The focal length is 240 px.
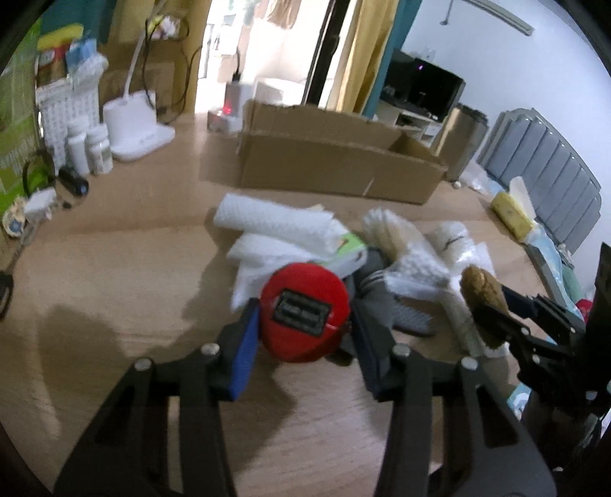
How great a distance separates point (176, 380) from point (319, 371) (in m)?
0.10

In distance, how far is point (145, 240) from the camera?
166mm

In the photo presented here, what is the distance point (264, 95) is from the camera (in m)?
2.09

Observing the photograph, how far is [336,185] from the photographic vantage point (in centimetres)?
25.3

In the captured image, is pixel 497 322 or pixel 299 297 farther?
pixel 497 322

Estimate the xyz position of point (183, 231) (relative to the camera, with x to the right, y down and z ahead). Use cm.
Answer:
(-10.4, -1.4, 18.3)

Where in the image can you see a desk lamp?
(133, 130)

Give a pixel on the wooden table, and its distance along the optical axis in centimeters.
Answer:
[115, 268], 14.0 centimeters

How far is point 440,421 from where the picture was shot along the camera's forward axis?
115mm

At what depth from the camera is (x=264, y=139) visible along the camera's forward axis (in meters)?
0.19

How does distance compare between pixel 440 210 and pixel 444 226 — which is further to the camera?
pixel 440 210

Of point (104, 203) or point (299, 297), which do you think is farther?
point (104, 203)

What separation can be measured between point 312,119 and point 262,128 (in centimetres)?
7.1

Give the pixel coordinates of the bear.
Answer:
(483, 294)

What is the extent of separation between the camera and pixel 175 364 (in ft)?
0.23

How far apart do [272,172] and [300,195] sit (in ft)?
0.14

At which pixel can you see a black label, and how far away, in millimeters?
(303, 311), 97 millimeters

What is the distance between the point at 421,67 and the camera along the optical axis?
1.28m

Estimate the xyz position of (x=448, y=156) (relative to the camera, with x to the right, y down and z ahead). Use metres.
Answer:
(0.289, -0.182, 0.380)

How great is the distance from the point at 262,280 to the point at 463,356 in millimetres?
183

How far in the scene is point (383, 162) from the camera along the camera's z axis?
228mm
